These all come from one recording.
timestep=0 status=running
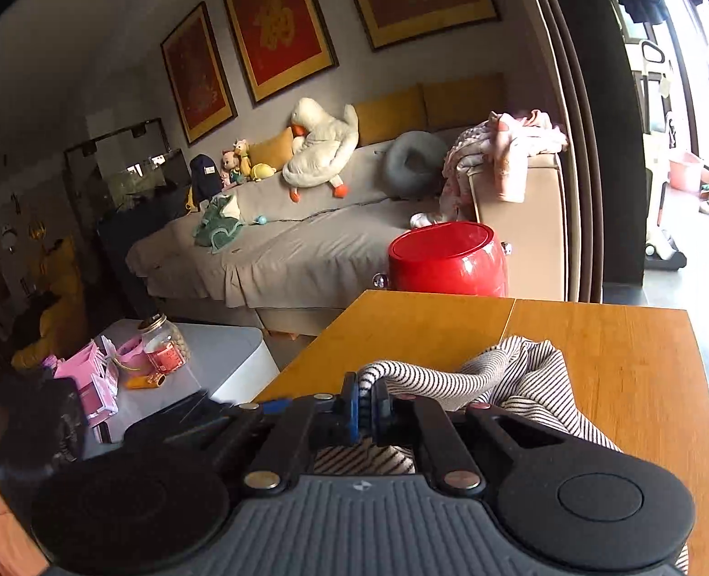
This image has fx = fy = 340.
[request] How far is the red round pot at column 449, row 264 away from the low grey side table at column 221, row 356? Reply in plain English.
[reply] Measured point to point, the red round pot at column 449, row 264 and the low grey side table at column 221, row 356 are 0.60 meters apart.
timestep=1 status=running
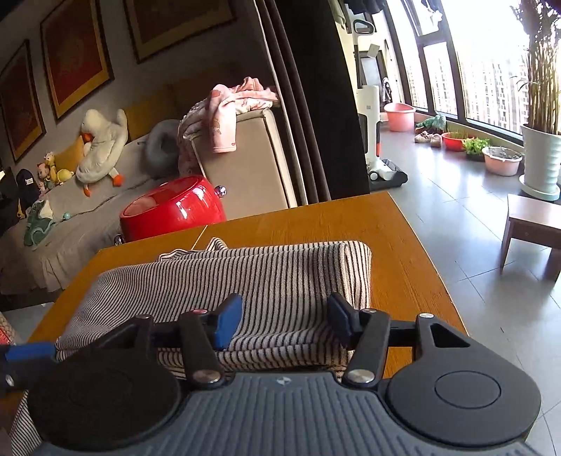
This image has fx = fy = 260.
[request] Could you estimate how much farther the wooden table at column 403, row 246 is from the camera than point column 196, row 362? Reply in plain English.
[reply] The range offset of the wooden table at column 403, row 246 beyond point column 196, row 362 is 0.17 meters.
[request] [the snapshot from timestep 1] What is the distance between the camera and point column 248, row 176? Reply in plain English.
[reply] The photo places point column 248, row 176 at a depth of 0.76 meters.
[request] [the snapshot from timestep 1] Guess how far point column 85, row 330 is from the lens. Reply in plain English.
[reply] Point column 85, row 330 sits 0.16 meters from the camera.
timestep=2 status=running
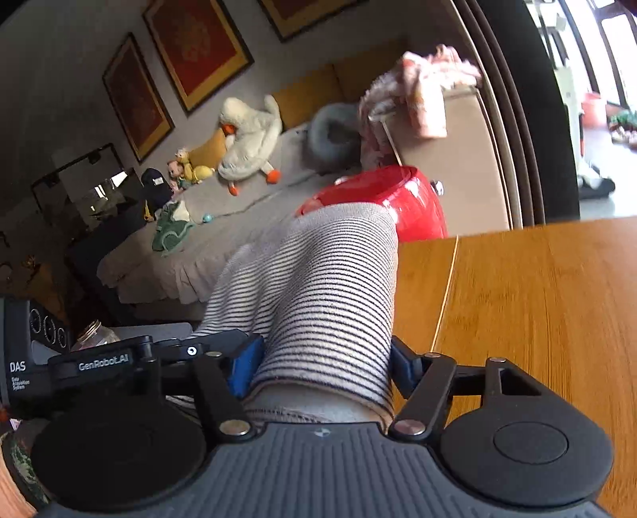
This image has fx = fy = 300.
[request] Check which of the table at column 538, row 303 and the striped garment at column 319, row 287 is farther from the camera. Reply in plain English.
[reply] Checking the table at column 538, row 303 against the striped garment at column 319, row 287, the farther from the camera turns out to be the table.
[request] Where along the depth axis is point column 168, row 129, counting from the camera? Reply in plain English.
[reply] Seen from the camera, point column 168, row 129 lies at a depth of 1.94 meters.
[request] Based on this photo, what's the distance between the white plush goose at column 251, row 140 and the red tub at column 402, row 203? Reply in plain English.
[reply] Measured in 3D, the distance from the white plush goose at column 251, row 140 to the red tub at column 402, row 203 is 1.33 meters.
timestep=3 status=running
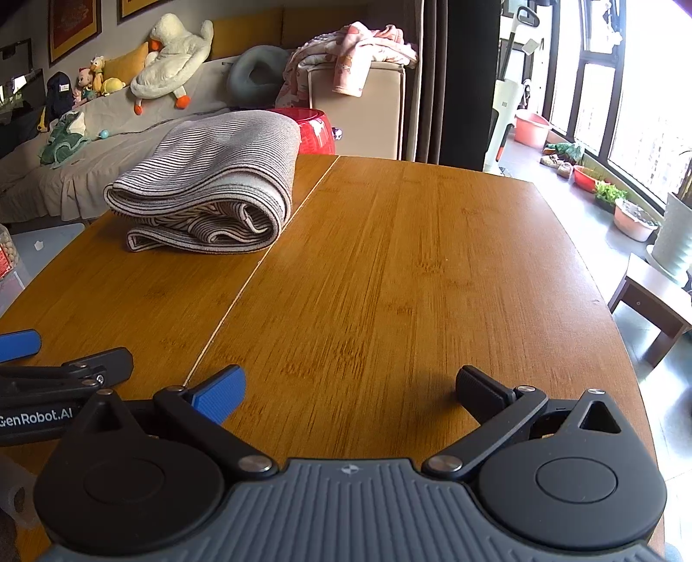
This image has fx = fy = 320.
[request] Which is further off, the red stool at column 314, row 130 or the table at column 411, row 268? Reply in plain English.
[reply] Out of the red stool at column 314, row 130 and the table at column 411, row 268, the one further from the camera is the red stool.
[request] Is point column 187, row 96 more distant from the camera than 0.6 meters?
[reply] Yes.
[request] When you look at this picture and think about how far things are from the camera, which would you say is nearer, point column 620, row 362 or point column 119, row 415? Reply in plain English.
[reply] Of point column 620, row 362 and point column 119, row 415, the camera is closer to point column 119, row 415.
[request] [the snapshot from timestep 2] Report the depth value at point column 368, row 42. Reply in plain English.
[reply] Point column 368, row 42 is at a depth of 1.13 meters.
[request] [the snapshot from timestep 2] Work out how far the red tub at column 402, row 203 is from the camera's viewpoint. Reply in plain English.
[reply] From the lens, the red tub at column 402, row 203 is about 0.41 meters away.
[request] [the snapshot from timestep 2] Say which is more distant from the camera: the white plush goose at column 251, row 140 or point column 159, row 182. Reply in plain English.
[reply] As for the white plush goose at column 251, row 140 and point column 159, row 182, the farther away is point column 159, row 182.
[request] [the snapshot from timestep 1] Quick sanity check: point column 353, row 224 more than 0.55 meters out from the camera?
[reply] No.
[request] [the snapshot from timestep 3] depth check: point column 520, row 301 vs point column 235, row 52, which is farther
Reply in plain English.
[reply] Comparing point column 520, row 301 with point column 235, row 52, the object at greater depth is point column 235, row 52.
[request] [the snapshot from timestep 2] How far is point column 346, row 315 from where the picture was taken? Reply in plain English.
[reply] The distance between the lens and point column 346, row 315 is 0.12 meters.
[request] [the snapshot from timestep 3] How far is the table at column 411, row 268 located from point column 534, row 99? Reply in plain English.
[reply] The straight-line distance between the table at column 411, row 268 and point column 534, row 99 is 4.13 meters.
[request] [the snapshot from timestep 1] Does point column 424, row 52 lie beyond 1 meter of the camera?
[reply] Yes.
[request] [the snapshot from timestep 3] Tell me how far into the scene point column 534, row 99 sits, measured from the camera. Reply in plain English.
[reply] Relative to the camera, point column 534, row 99 sits at a depth of 2.88 meters.
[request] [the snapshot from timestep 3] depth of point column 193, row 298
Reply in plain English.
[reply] Relative to the camera, point column 193, row 298 sits at a depth of 0.20 meters.
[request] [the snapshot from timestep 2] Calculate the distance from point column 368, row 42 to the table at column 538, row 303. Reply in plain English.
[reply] Straight-line distance, point column 368, row 42 to the table at column 538, row 303: 1.49 meters.
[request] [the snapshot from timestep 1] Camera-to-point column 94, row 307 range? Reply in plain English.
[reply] From the lens, point column 94, row 307 is about 0.21 meters away.
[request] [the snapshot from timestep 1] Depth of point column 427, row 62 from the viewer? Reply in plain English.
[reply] The estimated depth of point column 427, row 62 from the camera is 2.28 meters.
